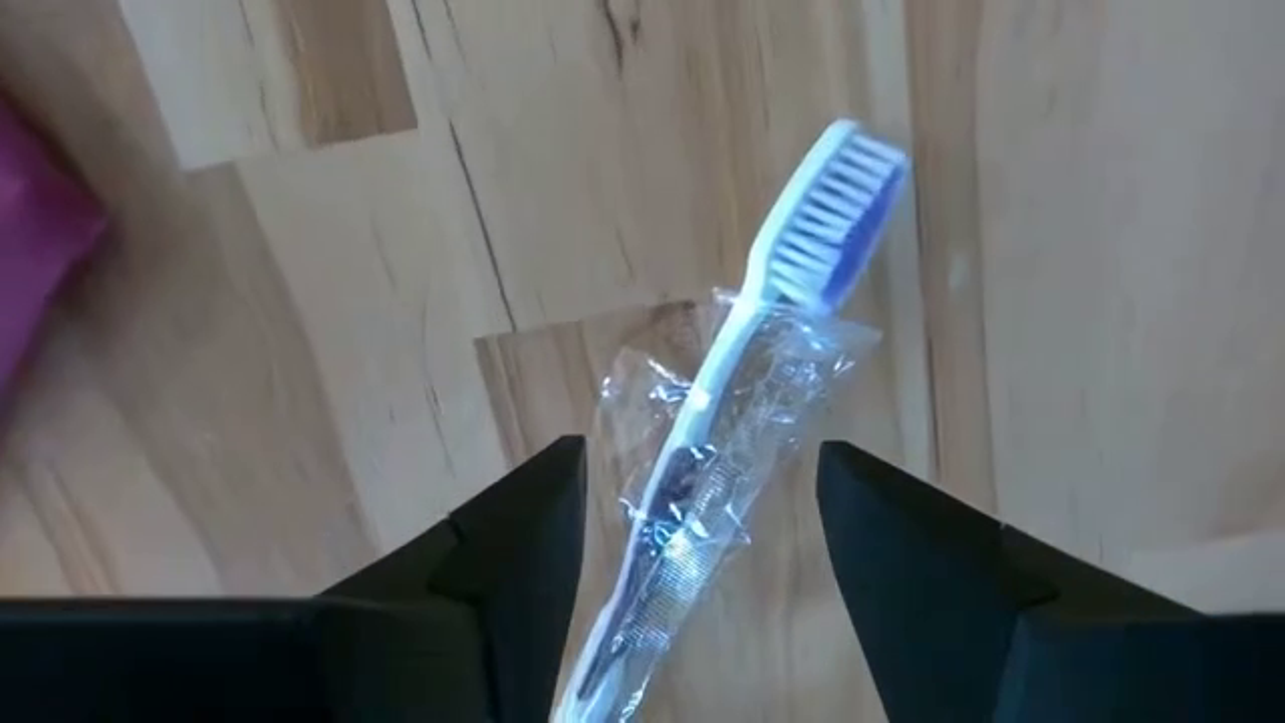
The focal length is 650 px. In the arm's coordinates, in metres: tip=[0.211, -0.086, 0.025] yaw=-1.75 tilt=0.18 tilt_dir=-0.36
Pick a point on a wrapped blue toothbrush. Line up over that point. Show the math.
Wrapped blue toothbrush: pixel (747, 382)
Where the gripper would land: (692, 441)
Error right in the picture ≈ 0.011 m
Error up in the picture ≈ 0.012 m
Picture right, in the arm's axes = (cos(yaw), sin(yaw)) = (cos(-1.75), sin(-1.75)) = (-0.178, -0.984)
Picture up, in the arm's axes = (-sin(yaw), cos(yaw)) = (0.984, -0.178)
Move = error right × picture right + error up × picture up = 0.011 × (-0.178, -0.984) + 0.012 × (0.984, -0.178) = (0.010, -0.013) m
Goal = tip + move = (0.211, -0.086) + (0.010, -0.013) = (0.221, -0.099) m
Length of the move = √(0.010² + (-0.013)²) = 0.016 m
Lined up already (within 0.02 m)? 0.016 < 0.02, so yes
